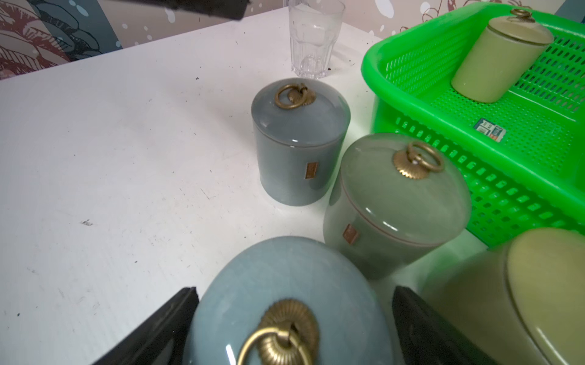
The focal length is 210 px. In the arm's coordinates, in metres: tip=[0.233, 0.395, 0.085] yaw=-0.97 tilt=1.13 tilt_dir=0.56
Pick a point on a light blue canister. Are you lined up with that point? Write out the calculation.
Light blue canister: pixel (278, 272)
Spot straight below the gripper: (294, 297)
Gap right in the image ≈ -0.008 m
Gap up in the image ≈ 0.006 m
Image right, in the arm's axes = (cos(yaw), sin(yaw)) = (cos(-0.97), sin(-0.97)) = (0.565, -0.825)
Image up, in the arm's axes = (-sin(yaw), cos(yaw)) = (0.825, 0.565)
Move = gap right * image right + gap up * image up = -0.008 * (0.565, -0.825) + 0.006 * (0.825, 0.565) = (0.000, 0.010) m
Target = tip + move = (0.233, 0.395) + (0.000, 0.010) = (0.233, 0.405) m
Length of the move = sqrt(0.000^2 + 0.010^2) = 0.010 m
Lined up (within 0.02 m)? 0.010 < 0.02, so yes
